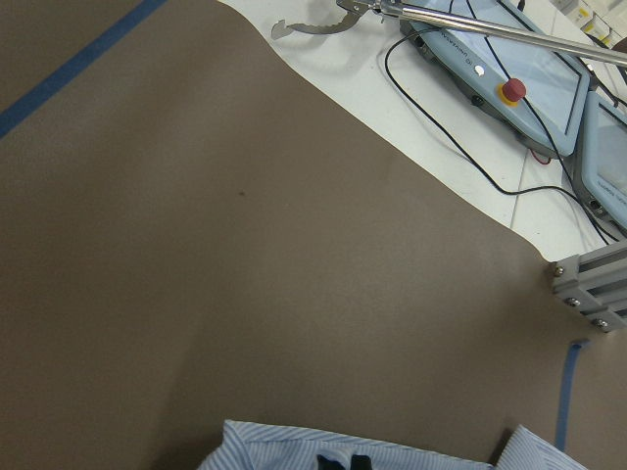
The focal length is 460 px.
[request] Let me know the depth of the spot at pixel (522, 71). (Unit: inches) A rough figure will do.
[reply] 25 inches.
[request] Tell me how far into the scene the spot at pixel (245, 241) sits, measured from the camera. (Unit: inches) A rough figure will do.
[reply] 11 inches.
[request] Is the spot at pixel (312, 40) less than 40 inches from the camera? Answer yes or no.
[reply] Yes.
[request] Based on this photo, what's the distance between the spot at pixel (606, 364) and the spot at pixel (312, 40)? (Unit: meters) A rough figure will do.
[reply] 0.43 meters.
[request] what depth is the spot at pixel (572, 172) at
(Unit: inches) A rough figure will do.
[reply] 26 inches.
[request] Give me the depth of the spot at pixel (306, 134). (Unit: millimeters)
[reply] 322 millimeters.
